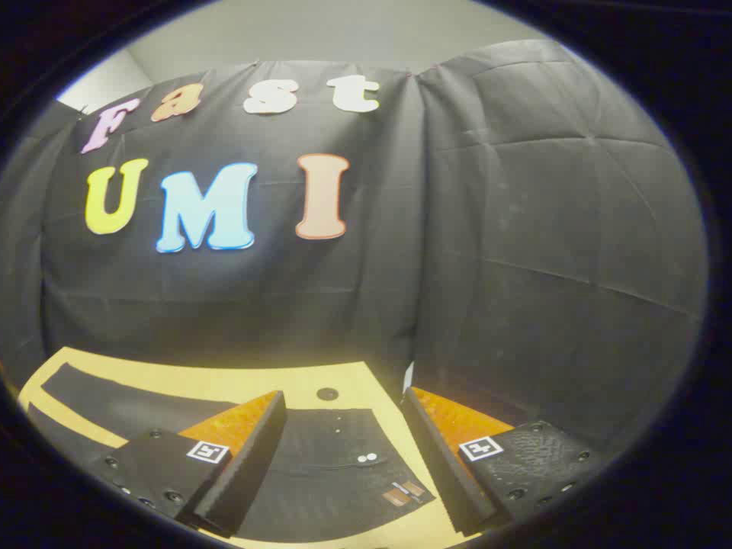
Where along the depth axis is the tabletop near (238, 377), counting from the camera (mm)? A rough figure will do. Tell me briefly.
556 millimetres.
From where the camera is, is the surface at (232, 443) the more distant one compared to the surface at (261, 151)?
no
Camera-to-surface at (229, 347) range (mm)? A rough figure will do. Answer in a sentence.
It's about 665 millimetres away.
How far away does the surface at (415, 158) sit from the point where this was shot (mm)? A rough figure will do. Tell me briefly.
Close to 722 millimetres.
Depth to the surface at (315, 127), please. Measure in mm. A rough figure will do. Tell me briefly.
Close to 650 millimetres.
